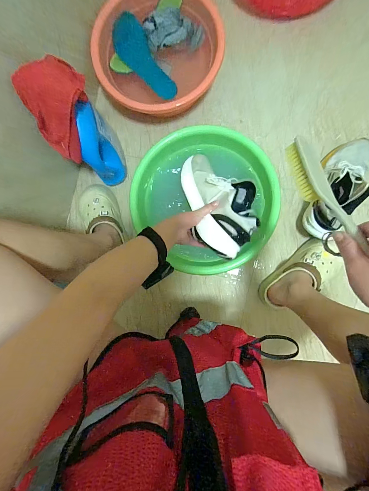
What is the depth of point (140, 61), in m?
0.616
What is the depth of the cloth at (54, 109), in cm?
49.7
